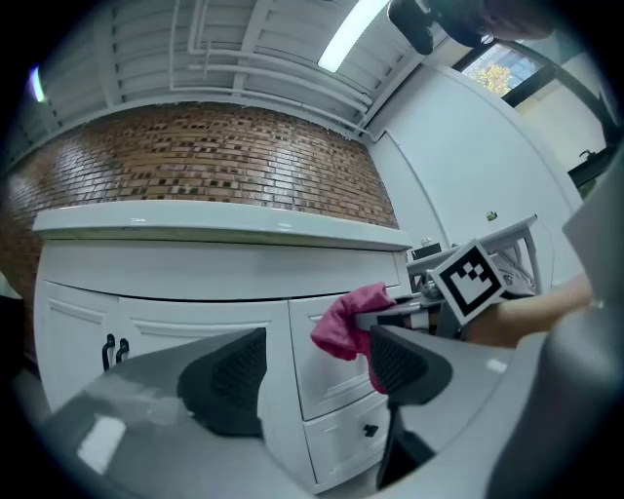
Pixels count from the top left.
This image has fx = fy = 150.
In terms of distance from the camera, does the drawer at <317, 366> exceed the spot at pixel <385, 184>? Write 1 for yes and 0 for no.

0

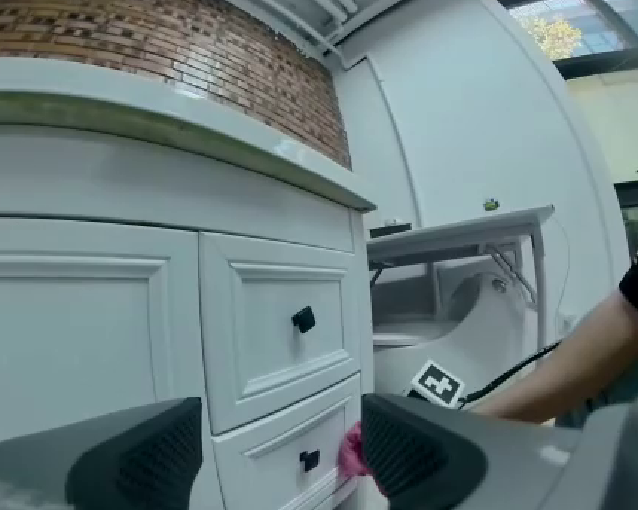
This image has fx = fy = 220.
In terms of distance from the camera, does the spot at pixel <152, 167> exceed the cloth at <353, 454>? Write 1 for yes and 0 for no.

0

